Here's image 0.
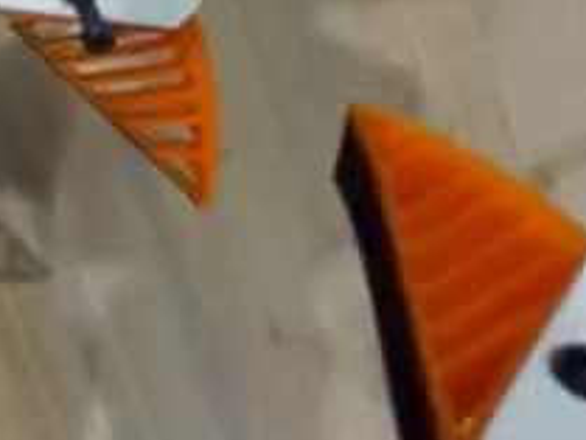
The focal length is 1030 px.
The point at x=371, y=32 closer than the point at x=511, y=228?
Nope.

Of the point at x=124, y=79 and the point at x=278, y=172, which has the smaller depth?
The point at x=124, y=79.

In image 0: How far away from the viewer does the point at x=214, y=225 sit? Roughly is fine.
0.46 m.

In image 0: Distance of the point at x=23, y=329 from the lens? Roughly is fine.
0.47 m.

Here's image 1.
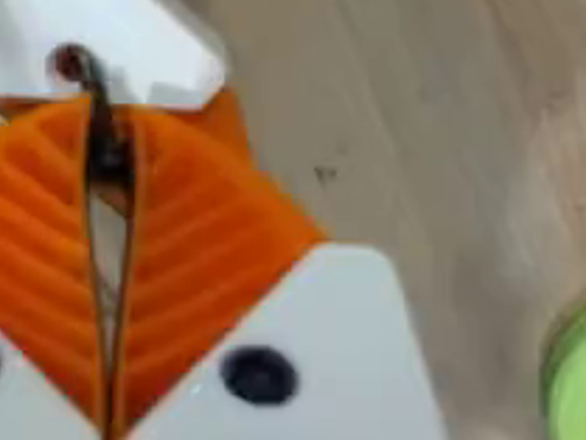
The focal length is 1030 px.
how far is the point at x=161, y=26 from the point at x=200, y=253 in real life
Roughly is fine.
0.06 m.

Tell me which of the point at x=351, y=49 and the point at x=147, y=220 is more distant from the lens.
The point at x=351, y=49.

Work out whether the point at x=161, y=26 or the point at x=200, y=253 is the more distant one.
The point at x=161, y=26.

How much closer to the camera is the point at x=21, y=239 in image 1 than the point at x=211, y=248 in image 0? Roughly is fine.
0.30 m.

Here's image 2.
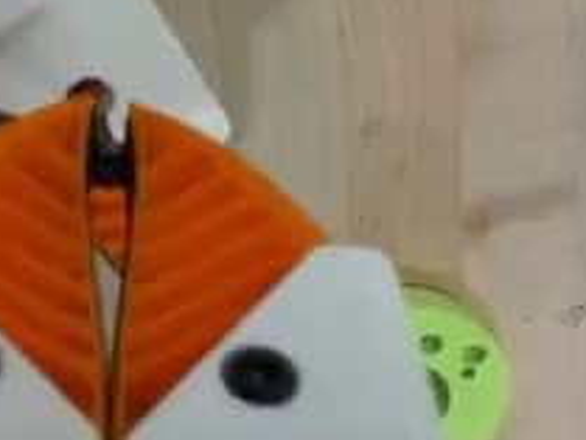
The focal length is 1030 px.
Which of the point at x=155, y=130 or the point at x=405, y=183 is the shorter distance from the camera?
The point at x=155, y=130.

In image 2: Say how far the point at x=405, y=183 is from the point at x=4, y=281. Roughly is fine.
0.30 m.

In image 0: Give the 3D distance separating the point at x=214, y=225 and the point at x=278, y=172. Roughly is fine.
0.04 m.

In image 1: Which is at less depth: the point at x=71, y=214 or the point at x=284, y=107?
The point at x=71, y=214.

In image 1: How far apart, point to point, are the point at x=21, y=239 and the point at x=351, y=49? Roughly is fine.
0.24 m.

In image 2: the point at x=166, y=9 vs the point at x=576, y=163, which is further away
The point at x=576, y=163.

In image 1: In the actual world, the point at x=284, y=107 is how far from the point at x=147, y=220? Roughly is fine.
0.22 m.

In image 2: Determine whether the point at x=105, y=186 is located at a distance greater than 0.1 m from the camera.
Yep.

